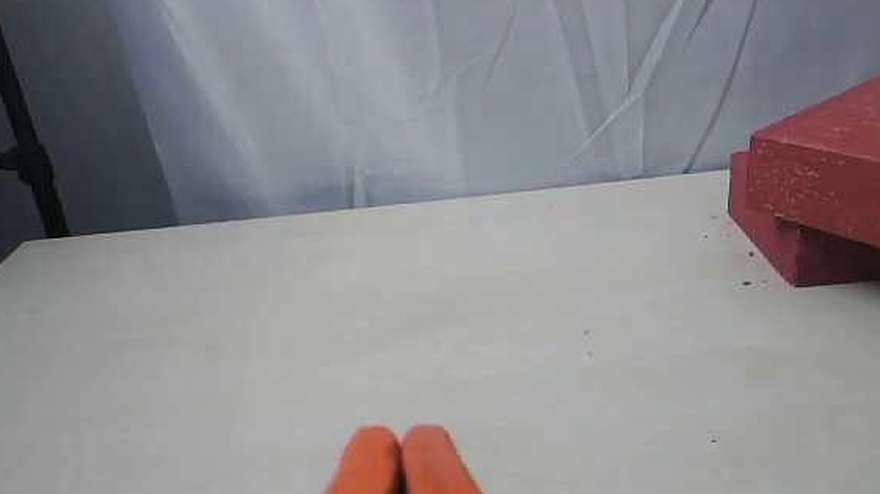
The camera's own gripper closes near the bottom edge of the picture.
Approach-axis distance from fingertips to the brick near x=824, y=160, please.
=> The brick near x=824, y=160 is 35.4 centimeters ahead.
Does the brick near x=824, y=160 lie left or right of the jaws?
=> Pretty sure it's right.
